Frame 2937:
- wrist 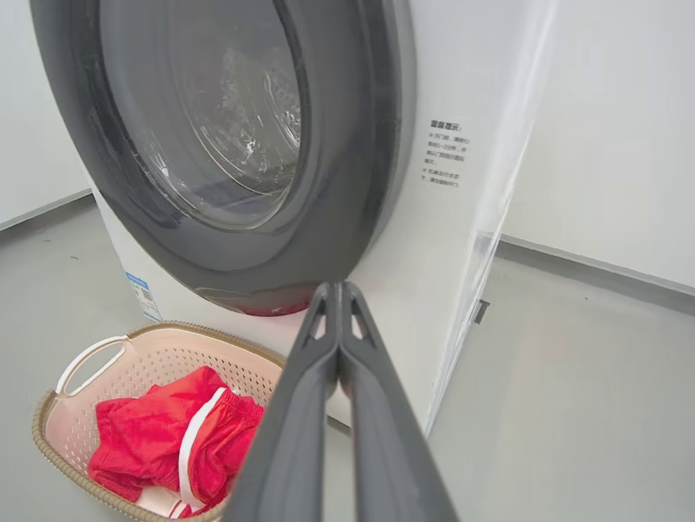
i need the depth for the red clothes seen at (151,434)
~0.388 metres
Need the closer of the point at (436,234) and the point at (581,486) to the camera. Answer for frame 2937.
the point at (436,234)
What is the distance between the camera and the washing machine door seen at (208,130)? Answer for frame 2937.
~0.424 metres
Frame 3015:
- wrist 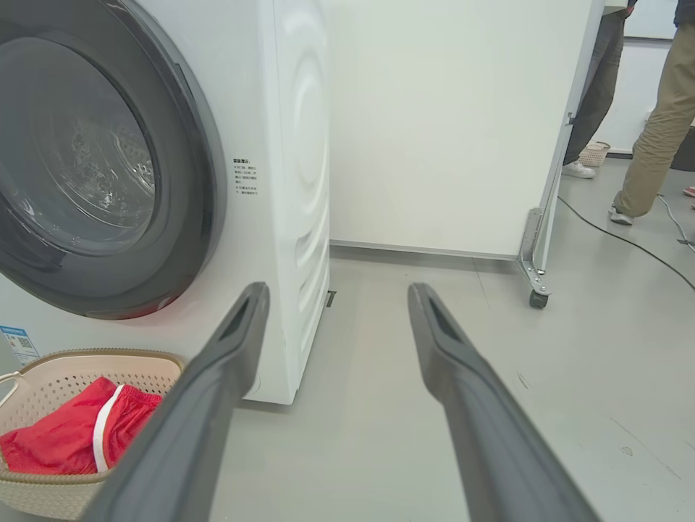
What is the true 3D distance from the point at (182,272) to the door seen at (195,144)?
~0.159 metres
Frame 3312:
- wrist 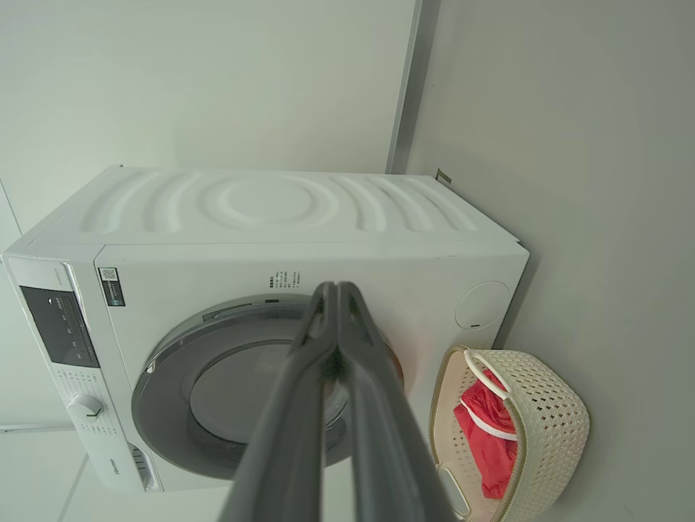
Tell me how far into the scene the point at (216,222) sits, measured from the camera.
~0.559 metres
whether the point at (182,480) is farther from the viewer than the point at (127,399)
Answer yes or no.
yes
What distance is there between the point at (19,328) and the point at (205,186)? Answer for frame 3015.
~0.516 metres
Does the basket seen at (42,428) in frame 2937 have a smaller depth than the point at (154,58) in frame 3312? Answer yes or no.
yes
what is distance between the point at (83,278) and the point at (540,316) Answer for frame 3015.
~0.969 metres
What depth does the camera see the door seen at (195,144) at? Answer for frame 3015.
~0.381 metres
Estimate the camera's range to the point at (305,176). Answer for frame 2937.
~0.296 metres
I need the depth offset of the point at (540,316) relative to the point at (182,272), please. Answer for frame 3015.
~0.468 metres
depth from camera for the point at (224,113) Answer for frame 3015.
~0.401 metres
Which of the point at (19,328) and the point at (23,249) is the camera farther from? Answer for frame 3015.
the point at (19,328)
